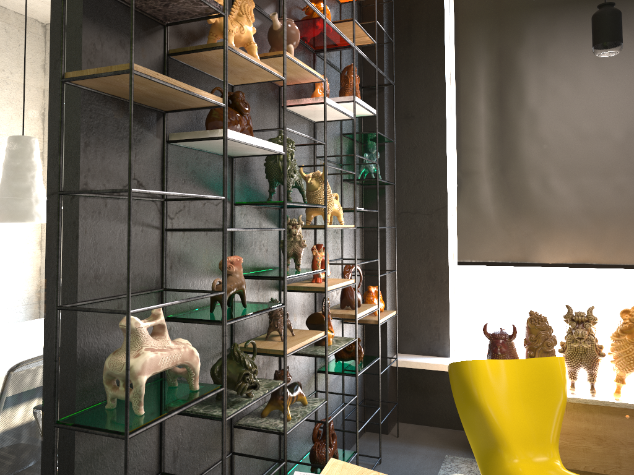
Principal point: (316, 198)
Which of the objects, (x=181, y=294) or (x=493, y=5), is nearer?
(x=181, y=294)

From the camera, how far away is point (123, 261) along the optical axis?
187cm

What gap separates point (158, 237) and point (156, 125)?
42 cm

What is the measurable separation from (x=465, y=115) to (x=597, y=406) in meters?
2.27

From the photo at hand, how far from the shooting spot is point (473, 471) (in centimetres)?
358

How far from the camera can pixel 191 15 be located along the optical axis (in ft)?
6.64

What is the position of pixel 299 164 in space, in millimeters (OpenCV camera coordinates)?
(-101, -200, 3256)

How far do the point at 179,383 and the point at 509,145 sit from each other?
127 inches

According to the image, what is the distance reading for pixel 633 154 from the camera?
3964mm

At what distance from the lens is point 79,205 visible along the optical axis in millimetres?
1694

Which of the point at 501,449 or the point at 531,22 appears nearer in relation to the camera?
the point at 501,449

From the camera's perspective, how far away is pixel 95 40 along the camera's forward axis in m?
1.77

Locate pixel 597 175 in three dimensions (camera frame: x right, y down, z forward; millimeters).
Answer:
(2068, -162, 4042)

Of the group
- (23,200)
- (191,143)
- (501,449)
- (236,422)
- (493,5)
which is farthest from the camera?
(493,5)

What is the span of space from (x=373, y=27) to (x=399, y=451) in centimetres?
325

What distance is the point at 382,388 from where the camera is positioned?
428cm

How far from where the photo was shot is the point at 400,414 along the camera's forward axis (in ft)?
14.8

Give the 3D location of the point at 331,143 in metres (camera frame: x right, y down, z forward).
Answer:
(0.10, -0.38, 3.76)

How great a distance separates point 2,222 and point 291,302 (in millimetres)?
1823

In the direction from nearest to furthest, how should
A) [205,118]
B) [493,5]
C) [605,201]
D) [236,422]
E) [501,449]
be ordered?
[205,118] → [236,422] → [501,449] → [605,201] → [493,5]

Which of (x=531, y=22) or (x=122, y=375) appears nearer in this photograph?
(x=122, y=375)

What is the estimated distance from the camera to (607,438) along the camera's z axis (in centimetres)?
341

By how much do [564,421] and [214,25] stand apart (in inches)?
126
